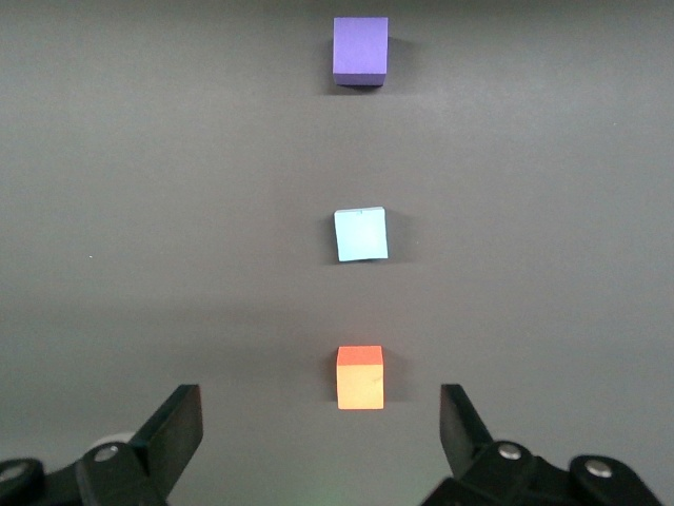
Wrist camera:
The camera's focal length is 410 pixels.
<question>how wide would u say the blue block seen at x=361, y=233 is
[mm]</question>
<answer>I'd say 62 millimetres.</answer>
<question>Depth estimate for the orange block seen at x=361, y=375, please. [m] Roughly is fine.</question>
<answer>Maybe 0.53 metres.</answer>
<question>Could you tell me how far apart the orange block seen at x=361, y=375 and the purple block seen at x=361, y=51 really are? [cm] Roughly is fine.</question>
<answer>Just about 39 centimetres.</answer>
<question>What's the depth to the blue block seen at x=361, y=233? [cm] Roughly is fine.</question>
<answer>49 centimetres.</answer>
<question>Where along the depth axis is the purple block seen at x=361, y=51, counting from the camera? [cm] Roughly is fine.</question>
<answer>Approximately 46 centimetres.</answer>
